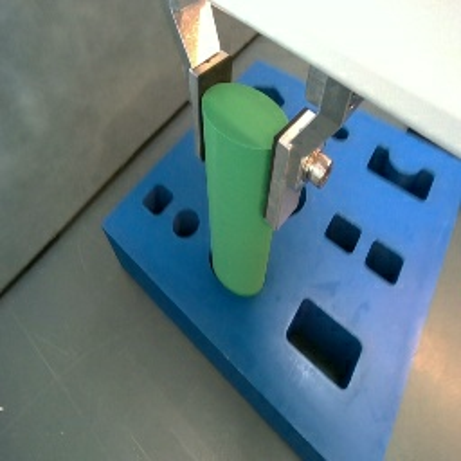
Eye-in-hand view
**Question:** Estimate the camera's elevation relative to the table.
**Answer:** 23.1 centimeters

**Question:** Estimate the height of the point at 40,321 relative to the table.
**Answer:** 0.0 centimeters

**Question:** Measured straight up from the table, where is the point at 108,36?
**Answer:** 7.8 centimeters

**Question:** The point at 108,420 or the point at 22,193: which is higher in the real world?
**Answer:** the point at 22,193

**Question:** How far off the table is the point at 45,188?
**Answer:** 3.2 centimeters

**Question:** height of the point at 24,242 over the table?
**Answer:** 1.8 centimeters

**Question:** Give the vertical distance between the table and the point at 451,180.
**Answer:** 4.9 centimeters

